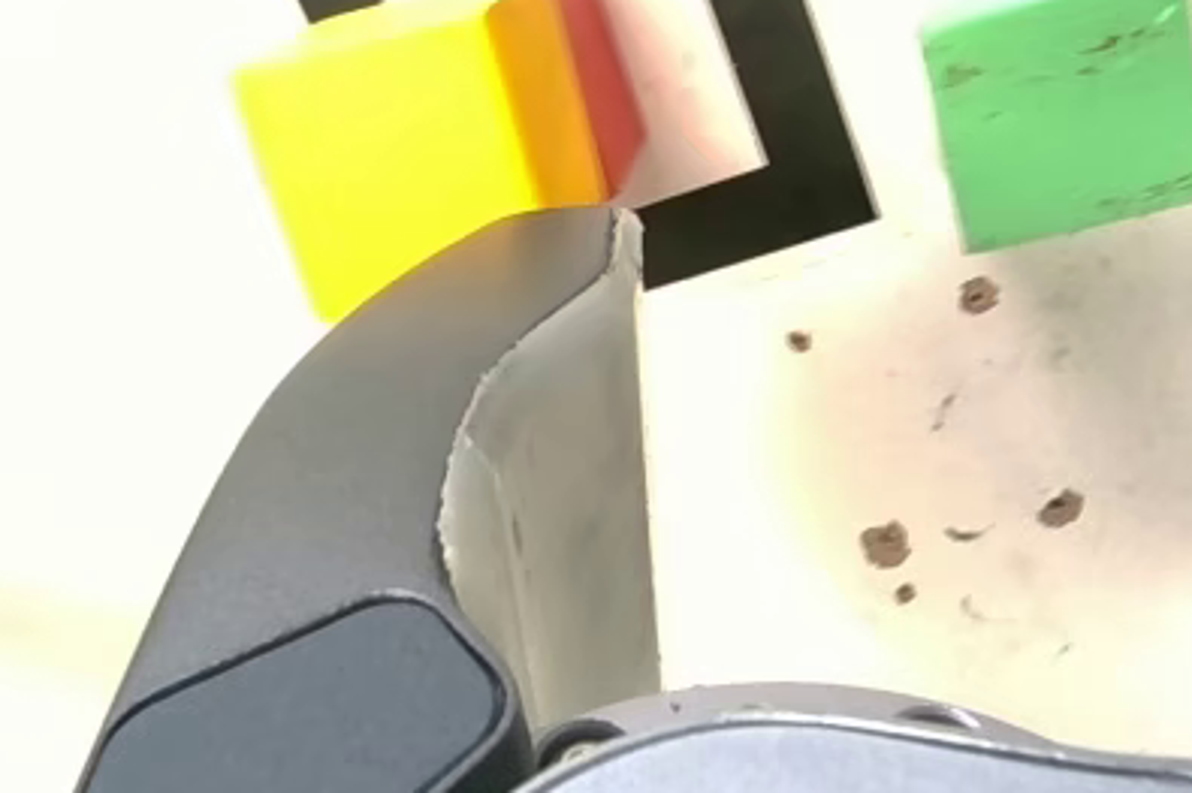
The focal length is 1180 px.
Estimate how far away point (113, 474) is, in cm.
30.4
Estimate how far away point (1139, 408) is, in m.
0.249
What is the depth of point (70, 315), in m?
0.285
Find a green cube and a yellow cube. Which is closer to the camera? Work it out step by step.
Green cube: at (1066, 73), depth ≈ 18.5 cm
Yellow cube: at (423, 119), depth ≈ 16.2 cm
Comparison: 16.2 < 18.5
Answer: yellow cube
